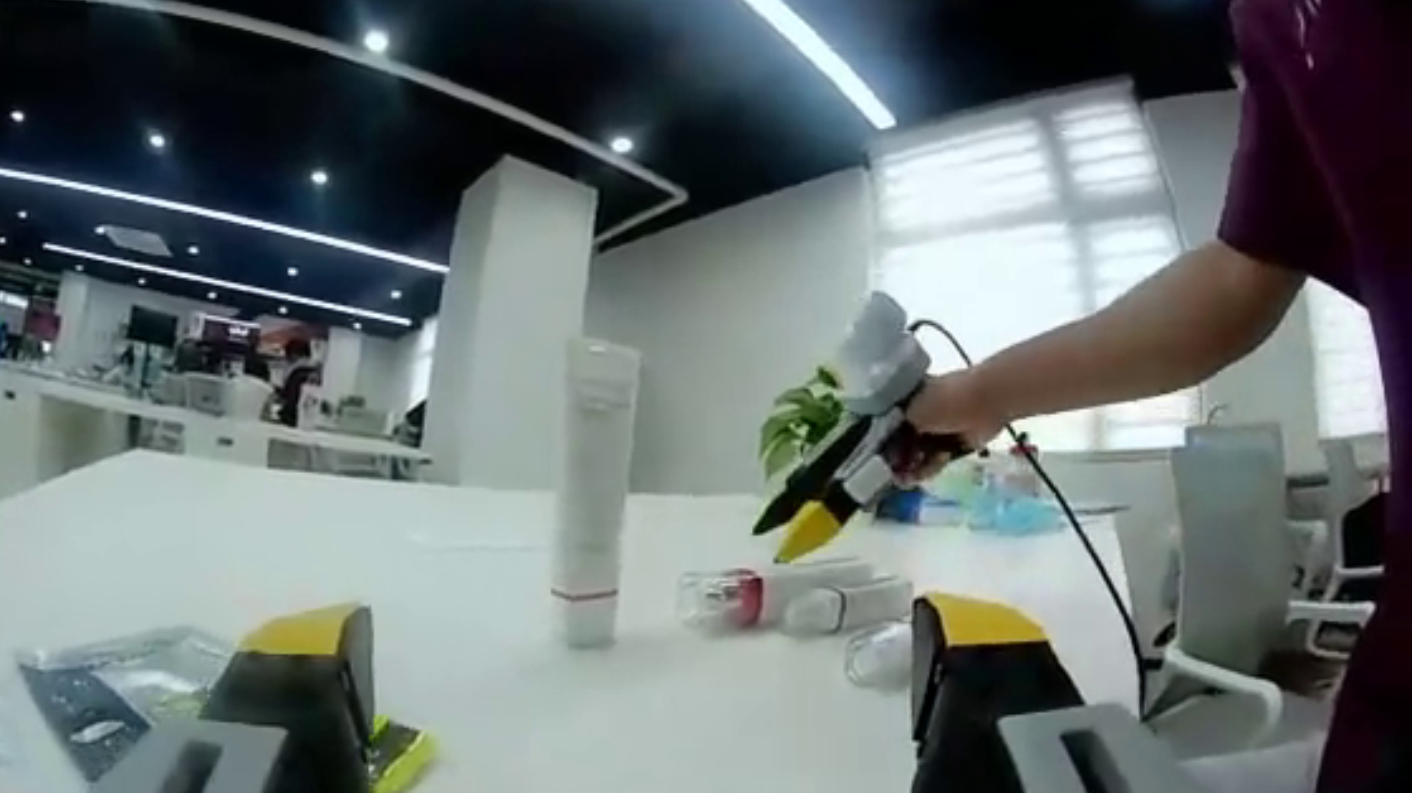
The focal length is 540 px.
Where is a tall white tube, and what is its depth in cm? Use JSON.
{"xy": [594, 483], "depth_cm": 30.2}
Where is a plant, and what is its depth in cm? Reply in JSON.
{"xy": [809, 412], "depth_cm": 113.4}
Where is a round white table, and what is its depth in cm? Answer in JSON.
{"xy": [486, 761], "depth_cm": 14.5}
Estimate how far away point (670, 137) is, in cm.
310.6
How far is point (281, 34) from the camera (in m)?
1.887
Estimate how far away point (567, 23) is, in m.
2.228
